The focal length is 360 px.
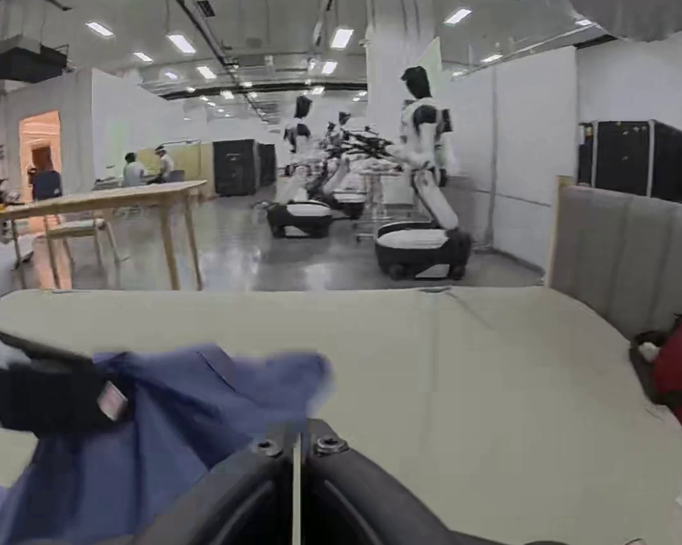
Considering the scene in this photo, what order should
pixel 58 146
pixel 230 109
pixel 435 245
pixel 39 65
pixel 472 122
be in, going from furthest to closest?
1. pixel 230 109
2. pixel 58 146
3. pixel 39 65
4. pixel 472 122
5. pixel 435 245

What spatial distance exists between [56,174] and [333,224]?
3.273 m

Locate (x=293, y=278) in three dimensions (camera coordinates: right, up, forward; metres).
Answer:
(-0.352, -0.043, 2.653)

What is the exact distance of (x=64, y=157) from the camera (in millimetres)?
5427

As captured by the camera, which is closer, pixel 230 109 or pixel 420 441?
pixel 420 441

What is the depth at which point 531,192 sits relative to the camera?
106.55 inches

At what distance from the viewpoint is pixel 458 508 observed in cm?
37.3

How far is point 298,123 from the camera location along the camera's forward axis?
139.88 inches

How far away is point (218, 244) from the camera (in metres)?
3.817

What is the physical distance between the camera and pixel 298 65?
7.469 meters

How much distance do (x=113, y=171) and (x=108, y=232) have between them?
4443 millimetres

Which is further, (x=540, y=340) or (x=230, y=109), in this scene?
(x=230, y=109)

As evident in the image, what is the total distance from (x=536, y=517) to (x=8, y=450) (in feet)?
2.473

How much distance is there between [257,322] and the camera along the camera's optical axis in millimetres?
882

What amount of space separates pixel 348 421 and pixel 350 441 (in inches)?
1.82

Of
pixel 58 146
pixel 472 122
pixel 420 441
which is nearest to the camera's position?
pixel 420 441

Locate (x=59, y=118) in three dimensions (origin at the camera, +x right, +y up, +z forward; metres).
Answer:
(-5.409, 3.068, 5.166)

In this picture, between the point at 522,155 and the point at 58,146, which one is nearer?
the point at 522,155

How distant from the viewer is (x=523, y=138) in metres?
2.702

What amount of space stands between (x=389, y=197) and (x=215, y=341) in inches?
196.70

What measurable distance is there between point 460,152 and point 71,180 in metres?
6.791

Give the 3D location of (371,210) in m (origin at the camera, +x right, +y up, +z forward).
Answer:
(0.408, 0.806, 4.691)

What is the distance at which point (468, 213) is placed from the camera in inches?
142.70
